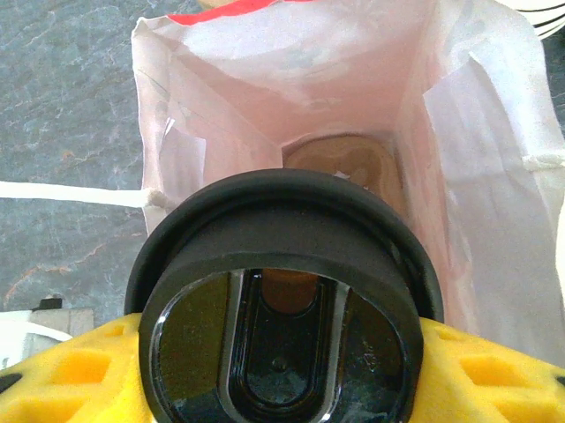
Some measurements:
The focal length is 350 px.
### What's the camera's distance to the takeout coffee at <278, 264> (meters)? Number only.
0.070

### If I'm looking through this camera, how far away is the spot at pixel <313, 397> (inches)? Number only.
3.5

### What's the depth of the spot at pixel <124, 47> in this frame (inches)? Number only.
17.2

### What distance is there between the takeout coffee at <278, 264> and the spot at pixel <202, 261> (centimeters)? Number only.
1.6

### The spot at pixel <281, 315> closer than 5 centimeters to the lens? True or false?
False.

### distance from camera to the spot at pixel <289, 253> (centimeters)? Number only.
6.9

